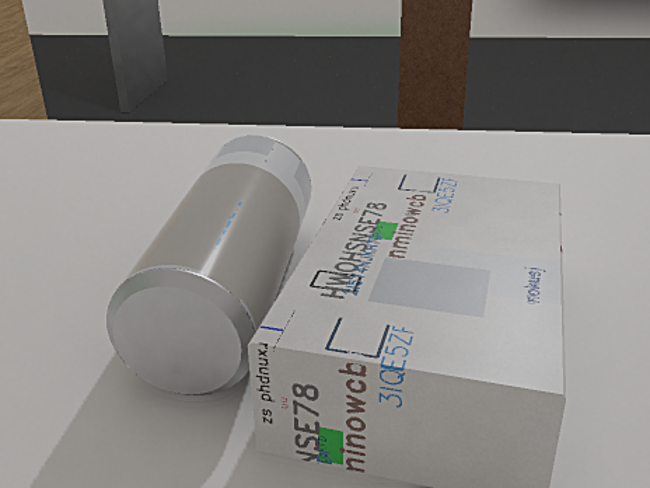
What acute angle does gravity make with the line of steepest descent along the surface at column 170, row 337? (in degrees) 0 degrees
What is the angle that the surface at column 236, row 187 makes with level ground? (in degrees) 11 degrees
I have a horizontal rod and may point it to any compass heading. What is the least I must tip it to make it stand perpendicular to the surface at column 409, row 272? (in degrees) 90 degrees
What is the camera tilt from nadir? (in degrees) 61 degrees
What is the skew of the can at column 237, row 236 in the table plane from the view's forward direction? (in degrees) 8 degrees
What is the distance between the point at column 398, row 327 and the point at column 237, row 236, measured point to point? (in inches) 3 inches
